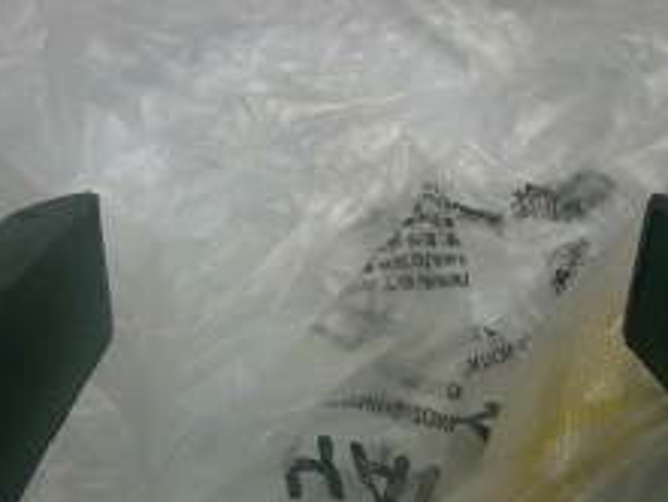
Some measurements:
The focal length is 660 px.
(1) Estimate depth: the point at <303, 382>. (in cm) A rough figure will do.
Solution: 14 centimetres.
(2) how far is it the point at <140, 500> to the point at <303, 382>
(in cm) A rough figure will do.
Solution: 4 centimetres.
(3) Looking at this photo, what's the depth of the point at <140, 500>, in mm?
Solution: 118 millimetres.
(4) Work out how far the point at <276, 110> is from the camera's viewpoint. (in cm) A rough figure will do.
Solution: 20 centimetres.
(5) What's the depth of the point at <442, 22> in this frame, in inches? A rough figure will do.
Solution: 8 inches.
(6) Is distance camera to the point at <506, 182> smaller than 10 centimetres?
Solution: No.
